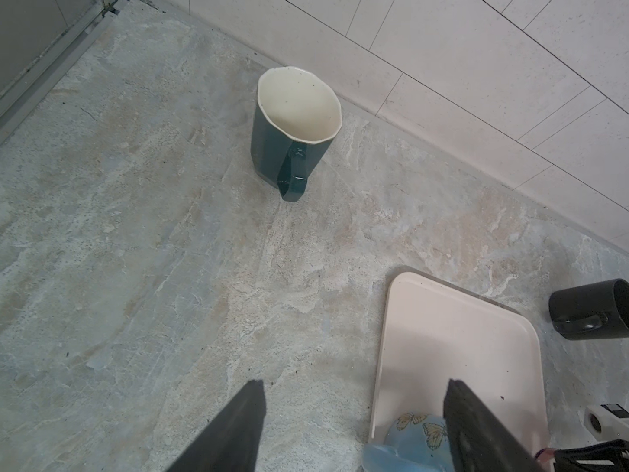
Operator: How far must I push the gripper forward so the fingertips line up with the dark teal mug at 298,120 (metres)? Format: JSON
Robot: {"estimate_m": 0.298}
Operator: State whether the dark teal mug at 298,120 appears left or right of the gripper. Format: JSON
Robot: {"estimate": "left"}
